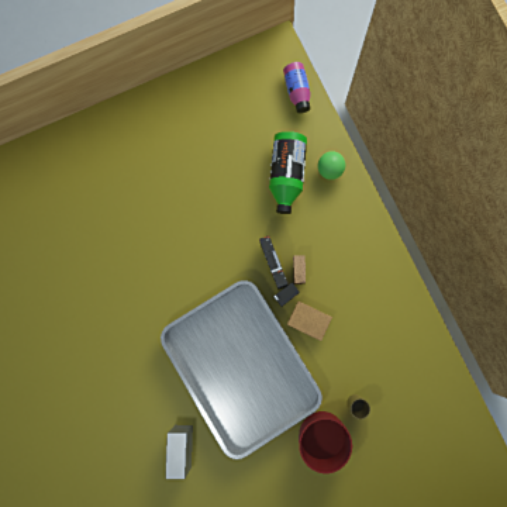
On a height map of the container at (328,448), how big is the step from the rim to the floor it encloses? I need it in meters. 0.065 meters
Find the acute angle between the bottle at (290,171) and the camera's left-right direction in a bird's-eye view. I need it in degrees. 84°
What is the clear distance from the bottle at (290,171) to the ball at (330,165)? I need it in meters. 0.026 meters
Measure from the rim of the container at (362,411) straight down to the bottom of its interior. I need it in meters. 0.051 meters
